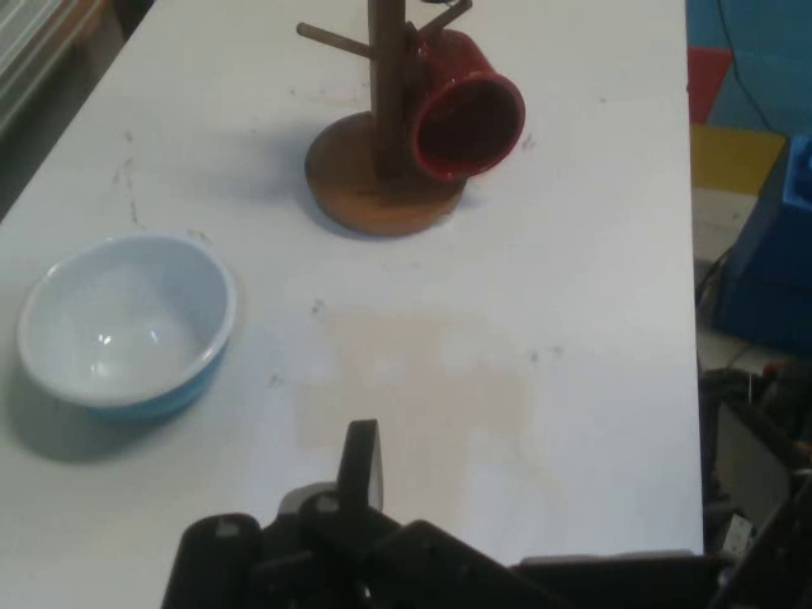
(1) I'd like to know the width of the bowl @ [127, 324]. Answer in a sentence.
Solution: The breadth of the bowl @ [127, 324] is about 142 millimetres.
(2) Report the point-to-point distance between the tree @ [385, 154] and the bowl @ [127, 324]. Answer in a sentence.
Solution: distance from the tree @ [385, 154] to the bowl @ [127, 324] is roughly 254 millimetres
